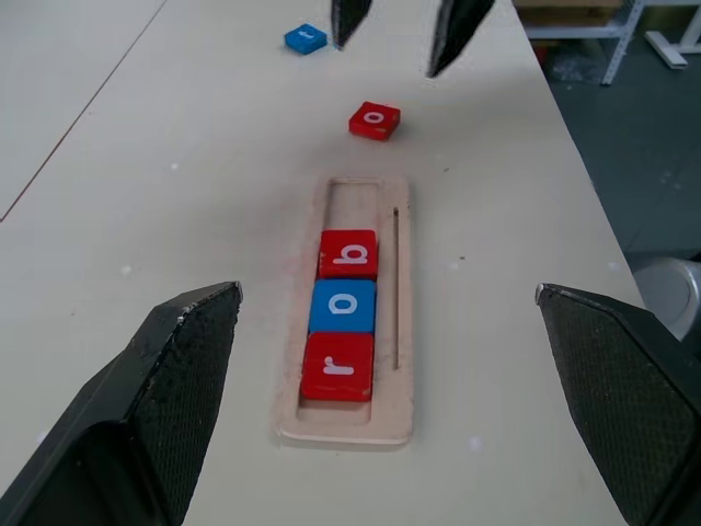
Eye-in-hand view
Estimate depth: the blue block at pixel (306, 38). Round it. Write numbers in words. Thirty-eight centimetres.
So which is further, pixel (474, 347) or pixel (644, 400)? Pixel (474, 347).
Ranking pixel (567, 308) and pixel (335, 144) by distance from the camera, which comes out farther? Pixel (335, 144).
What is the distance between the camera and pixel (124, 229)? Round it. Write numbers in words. Twenty-five centimetres.
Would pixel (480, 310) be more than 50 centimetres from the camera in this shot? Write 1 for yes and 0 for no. 0
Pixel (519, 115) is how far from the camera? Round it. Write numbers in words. Thirty-two centimetres.
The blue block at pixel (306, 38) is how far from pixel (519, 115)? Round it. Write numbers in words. Twenty centimetres.
